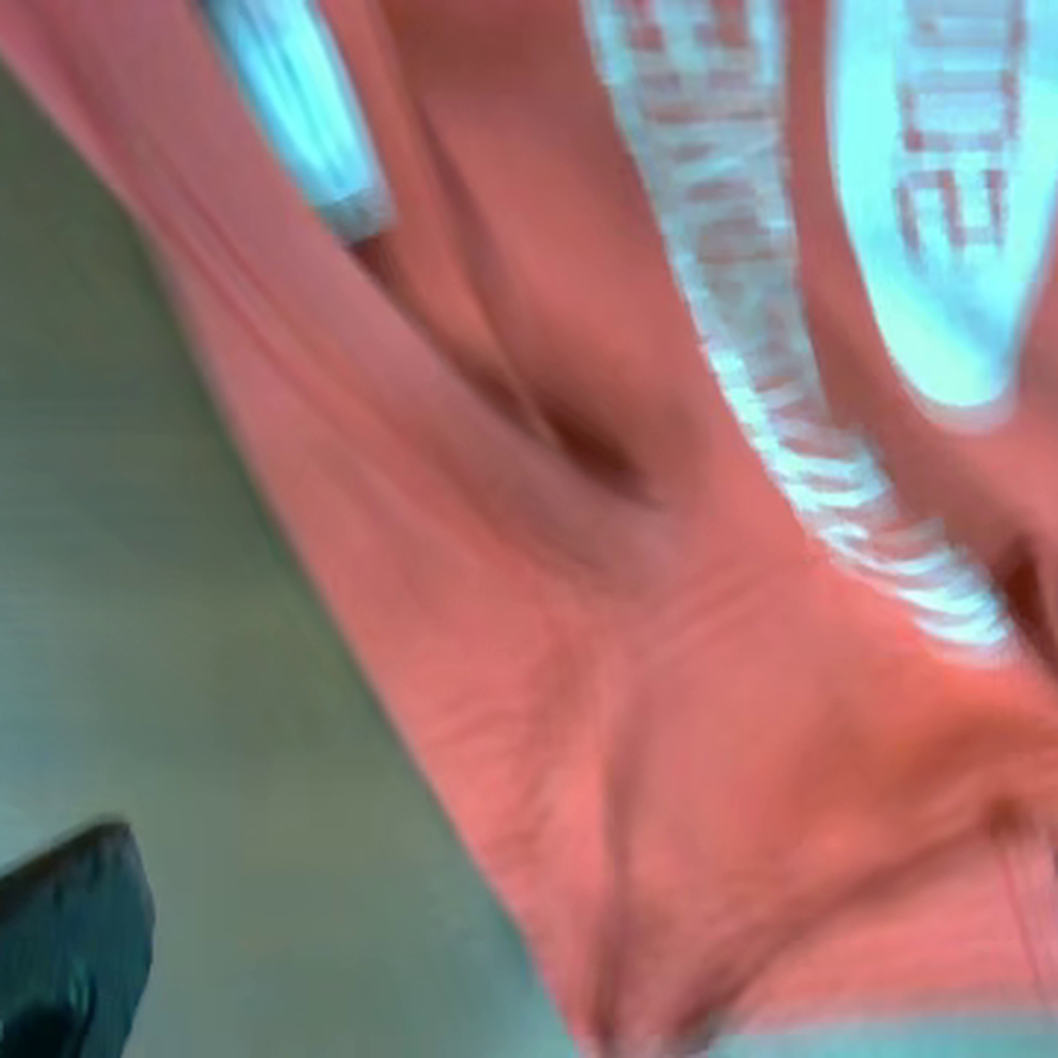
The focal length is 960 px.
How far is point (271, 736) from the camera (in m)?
0.211
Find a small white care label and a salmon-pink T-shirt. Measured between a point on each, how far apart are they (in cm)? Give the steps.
Small white care label: pixel (336, 142), depth ~ 17.0 cm
Salmon-pink T-shirt: pixel (903, 348), depth ~ 21.9 cm
Difference in the image plane ~ 11.9 cm
Depth difference = 21.9 - 17.0 = 4.9 cm
Total distance = sqrt(difference in the image plane**2 + depth difference**2) = sqrt(11.9**2 + 4.9**2) = 12.9 cm
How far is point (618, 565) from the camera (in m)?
0.220
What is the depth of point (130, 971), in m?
0.092
